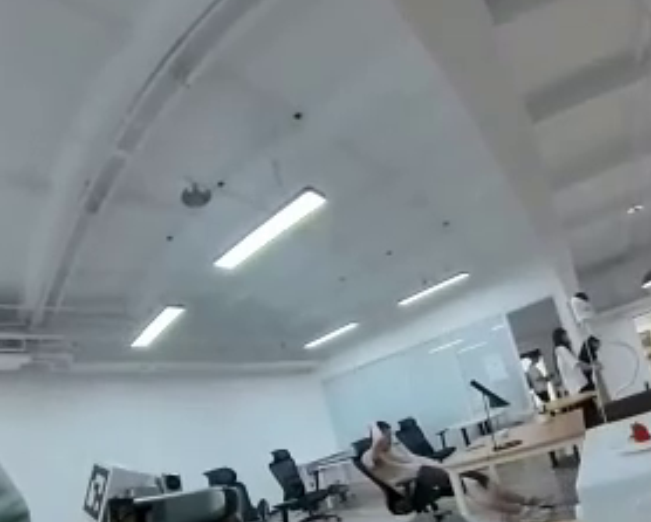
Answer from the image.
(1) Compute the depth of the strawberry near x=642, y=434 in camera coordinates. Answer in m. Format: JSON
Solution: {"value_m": 0.41}
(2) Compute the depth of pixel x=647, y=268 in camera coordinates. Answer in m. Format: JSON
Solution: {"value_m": 5.00}
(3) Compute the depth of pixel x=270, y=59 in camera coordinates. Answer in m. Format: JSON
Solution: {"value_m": 2.59}
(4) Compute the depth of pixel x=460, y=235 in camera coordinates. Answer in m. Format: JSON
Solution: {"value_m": 5.42}
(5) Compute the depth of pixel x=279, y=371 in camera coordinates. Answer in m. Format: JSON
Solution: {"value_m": 6.82}
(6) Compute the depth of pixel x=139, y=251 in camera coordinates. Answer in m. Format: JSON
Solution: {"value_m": 4.27}
